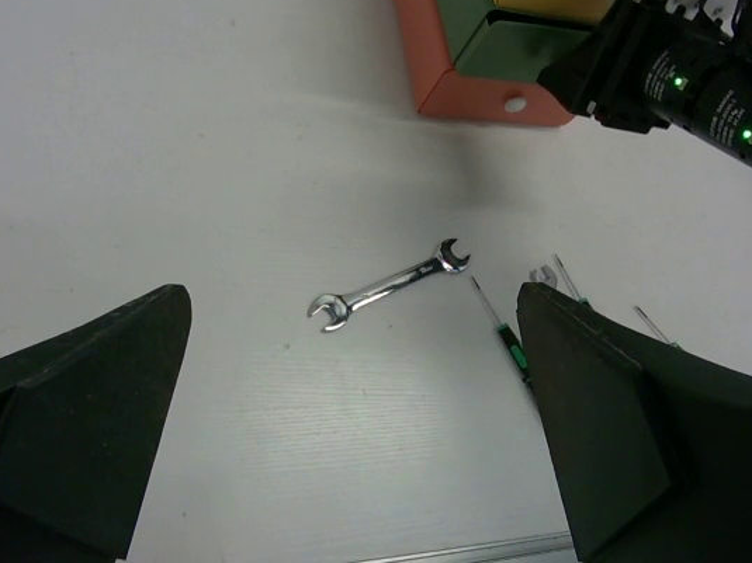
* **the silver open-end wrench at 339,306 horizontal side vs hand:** left
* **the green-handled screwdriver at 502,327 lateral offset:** right 11.6cm
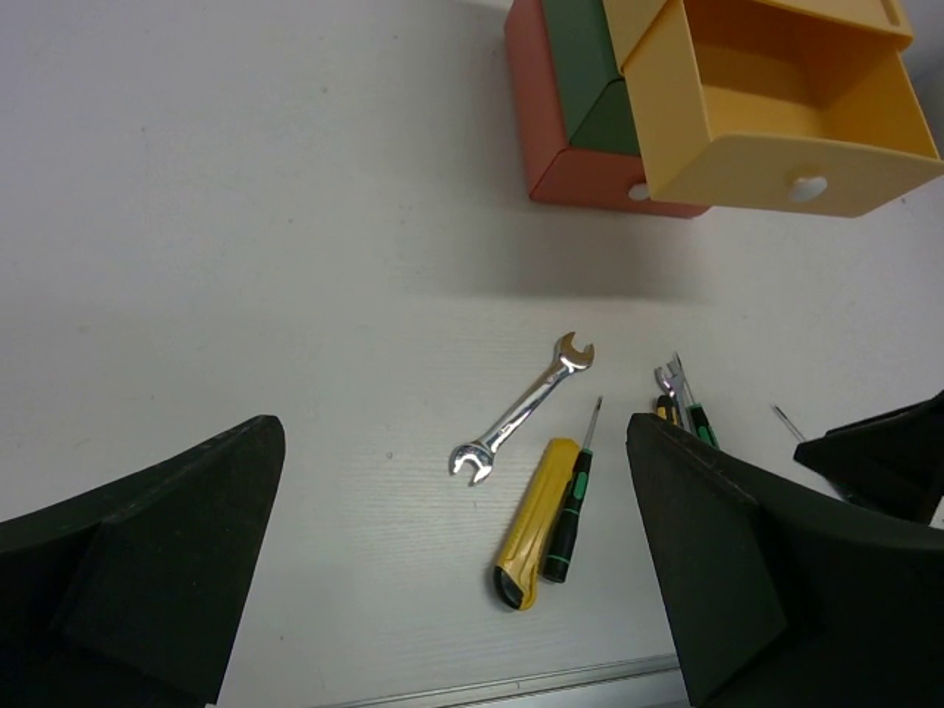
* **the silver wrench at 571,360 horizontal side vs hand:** right
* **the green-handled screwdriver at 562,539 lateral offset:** right 6.5cm
